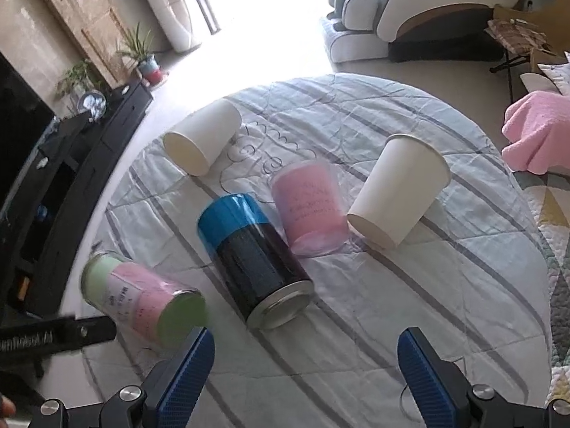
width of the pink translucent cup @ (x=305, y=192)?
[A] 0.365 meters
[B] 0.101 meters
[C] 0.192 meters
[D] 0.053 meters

D

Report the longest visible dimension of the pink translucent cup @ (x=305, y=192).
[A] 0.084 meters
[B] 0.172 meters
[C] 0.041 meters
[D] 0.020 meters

A

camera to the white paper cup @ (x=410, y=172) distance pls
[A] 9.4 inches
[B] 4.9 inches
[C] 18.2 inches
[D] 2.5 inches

A

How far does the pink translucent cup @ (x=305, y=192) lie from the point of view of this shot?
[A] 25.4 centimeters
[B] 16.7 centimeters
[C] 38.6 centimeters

A

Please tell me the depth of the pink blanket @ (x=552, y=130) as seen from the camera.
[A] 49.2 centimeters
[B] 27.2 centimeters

A

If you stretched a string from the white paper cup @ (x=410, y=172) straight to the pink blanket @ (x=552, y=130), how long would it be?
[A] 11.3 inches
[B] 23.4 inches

B

